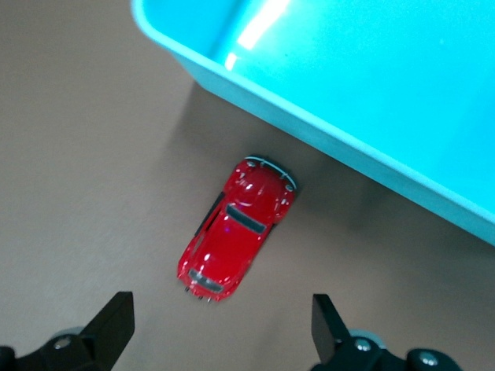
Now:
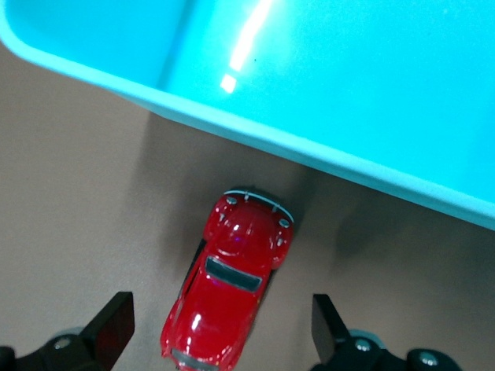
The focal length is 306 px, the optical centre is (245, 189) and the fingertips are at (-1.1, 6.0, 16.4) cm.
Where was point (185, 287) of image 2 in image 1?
[206, 224]
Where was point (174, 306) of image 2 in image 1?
[194, 237]
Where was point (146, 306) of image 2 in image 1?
[168, 240]
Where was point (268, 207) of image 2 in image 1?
[278, 174]
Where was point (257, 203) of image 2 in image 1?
[270, 170]
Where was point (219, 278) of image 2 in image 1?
[235, 219]
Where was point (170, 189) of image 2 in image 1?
[201, 149]
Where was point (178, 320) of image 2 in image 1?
[198, 248]
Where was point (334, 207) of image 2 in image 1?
[329, 183]
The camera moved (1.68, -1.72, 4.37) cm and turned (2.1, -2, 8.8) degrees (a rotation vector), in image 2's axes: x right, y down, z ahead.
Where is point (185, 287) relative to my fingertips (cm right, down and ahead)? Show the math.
Match in image 1: (206, 224)
Lens distortion: small
With the camera's turn undone = (206, 224) rotated by (-2.1, 2, -8.8) degrees = (223, 240)
Disparity in y = 240 - 287 = -47 px
Pixels from centre = 240 - 189 = 51 px
Depth = (focal length * move down - pixels from centre * move ahead) / disparity = (306 * (-1.72) - 51 * 4.37) / (-47) = (-526.32 - 222.87) / (-47) = -749.19 / (-47) = 15.9 cm
Right of the camera = (x - centre x) * depth / focal length = (185 - 245) * 15.9 / 306 = -3.1 cm
Down from the camera = (y - centre y) * depth / focal length = (287 - 189) * 15.9 / 306 = 5.1 cm
Offset = (right, down, depth) - fingertips = (-3.1, 5.1, 15.9) - (-1.1, 6.0, 16.4) = (-2.0, -0.9, -0.5) cm
Between the fingers? maybe
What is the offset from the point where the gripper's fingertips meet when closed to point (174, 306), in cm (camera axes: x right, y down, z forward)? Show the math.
Match in image 1: (194, 237)
Lens distortion: small
With the camera's turn undone = (194, 237) rotated by (-2.1, 2, -8.8) degrees = (213, 255)
Disparity in y = 255 - 306 = -51 px
Pixels from centre = 255 - 189 = 66 px
Depth = (focal length * move down - pixels from centre * move ahead) / disparity = (306 * (-1.72) - 66 * 4.37) / (-51) = (-526.32 - 288.42) / (-51) = -814.74 / (-51) = 16.0 cm
Right of the camera = (x - centre x) * depth / focal length = (174 - 245) * 16.0 / 306 = -3.7 cm
Down from the camera = (y - centre y) * depth / focal length = (306 - 189) * 16.0 / 306 = 6.1 cm
Offset = (right, down, depth) - fingertips = (-3.7, 6.1, 16.0) - (-1.1, 6.0, 16.4) = (-2.6, 0.1, -0.4) cm
Between the fingers? maybe
